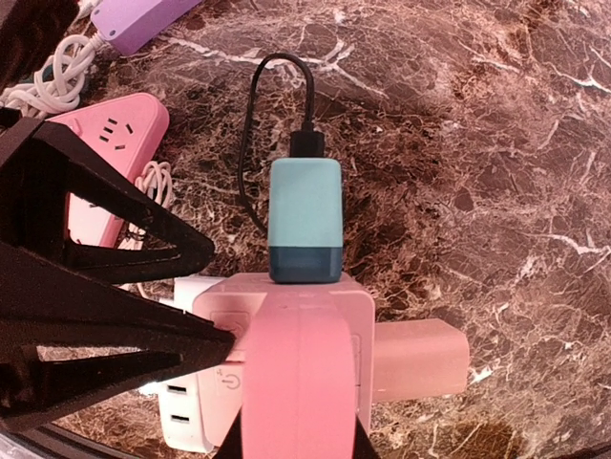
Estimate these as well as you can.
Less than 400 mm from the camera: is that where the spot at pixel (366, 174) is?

Yep.

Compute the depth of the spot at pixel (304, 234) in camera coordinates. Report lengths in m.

0.112 m.

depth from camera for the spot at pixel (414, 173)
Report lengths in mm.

214 mm.

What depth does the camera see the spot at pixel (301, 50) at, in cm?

21.7 cm.

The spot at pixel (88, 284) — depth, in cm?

6.3 cm.

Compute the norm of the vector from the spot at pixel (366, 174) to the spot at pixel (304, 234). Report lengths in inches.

4.7 in.

